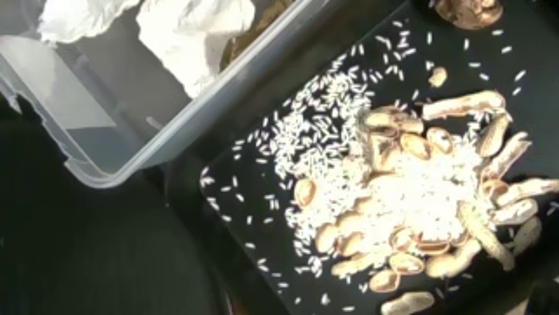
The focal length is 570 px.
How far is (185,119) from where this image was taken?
0.961 ft

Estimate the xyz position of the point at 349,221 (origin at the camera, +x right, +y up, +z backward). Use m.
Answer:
(0.045, -0.041, -0.378)

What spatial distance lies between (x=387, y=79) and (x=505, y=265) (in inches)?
5.35

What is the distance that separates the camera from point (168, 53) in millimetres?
373

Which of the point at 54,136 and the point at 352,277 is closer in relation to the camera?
the point at 54,136

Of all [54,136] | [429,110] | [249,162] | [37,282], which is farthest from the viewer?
[37,282]

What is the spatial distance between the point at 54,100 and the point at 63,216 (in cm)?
11.7

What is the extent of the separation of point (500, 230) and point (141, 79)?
259 mm

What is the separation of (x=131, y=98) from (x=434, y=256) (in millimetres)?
232

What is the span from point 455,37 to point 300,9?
0.131 meters

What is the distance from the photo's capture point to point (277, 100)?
38.2 cm

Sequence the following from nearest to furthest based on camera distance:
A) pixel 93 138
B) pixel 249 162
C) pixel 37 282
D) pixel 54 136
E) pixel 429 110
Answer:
pixel 54 136
pixel 93 138
pixel 429 110
pixel 249 162
pixel 37 282

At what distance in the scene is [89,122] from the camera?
34.9 centimetres

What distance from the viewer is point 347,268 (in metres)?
0.381

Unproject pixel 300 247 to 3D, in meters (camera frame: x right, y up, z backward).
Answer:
(0.013, -0.060, -0.387)

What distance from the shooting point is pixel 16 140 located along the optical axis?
0.421m

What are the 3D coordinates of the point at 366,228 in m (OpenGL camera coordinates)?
(0.056, -0.045, -0.376)

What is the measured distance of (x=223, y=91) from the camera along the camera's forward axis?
0.307m

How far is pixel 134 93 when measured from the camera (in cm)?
40.2

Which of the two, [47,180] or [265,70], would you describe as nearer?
[265,70]

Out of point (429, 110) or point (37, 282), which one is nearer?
point (429, 110)

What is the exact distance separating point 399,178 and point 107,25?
227 millimetres

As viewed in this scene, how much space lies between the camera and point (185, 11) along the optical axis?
0.364 meters
